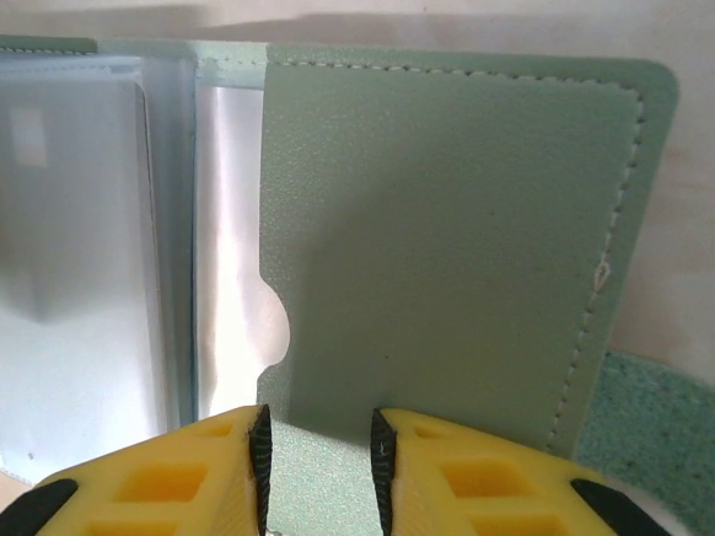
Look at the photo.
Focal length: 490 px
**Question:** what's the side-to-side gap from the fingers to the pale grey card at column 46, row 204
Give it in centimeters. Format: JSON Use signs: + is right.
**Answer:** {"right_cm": -5.5}

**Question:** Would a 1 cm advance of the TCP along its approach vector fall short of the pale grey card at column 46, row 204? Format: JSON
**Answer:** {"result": true}

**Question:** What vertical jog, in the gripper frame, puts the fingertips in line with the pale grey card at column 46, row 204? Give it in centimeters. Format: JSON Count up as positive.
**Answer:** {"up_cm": 3.8}

